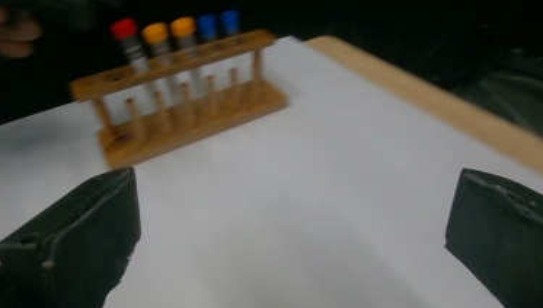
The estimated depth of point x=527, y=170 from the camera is 34.7 centimetres.
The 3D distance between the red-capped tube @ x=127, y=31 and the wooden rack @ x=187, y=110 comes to 10.2 centimetres.
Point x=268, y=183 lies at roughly 33.6 centimetres from the camera.
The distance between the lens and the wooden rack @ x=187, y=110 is 37.1 centimetres.
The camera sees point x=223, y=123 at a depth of 39.5 centimetres.
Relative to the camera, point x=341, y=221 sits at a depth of 30.0 centimetres.
